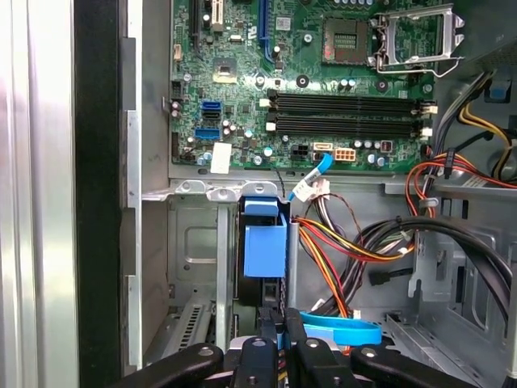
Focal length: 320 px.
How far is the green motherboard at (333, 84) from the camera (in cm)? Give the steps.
Actual size ≈ 24.2 cm
Opposite edges: (171, 82), (433, 86)
Size in the image = √((433 - 171)² + (86 - 82)²) = 262 px
Distance = focal length · actual size / size in the image = 320 · 24.2 / 262 = 29.6 cm
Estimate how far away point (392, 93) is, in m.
0.30
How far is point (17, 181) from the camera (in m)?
0.31
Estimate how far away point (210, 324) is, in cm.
26.9
